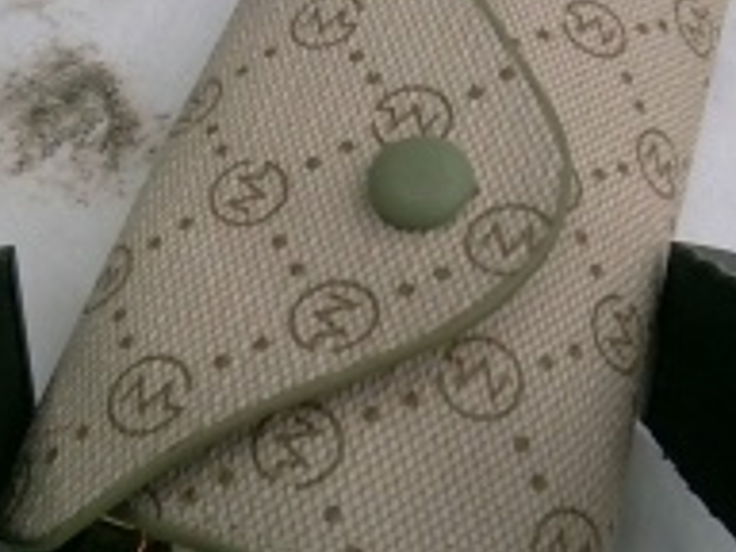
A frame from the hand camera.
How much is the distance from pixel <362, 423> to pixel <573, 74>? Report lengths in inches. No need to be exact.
2
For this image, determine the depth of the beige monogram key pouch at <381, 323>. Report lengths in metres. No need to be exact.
0.08
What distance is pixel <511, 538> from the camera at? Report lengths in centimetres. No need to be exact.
8
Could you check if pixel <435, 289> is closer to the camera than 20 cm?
Yes.
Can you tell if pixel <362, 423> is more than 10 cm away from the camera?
No.
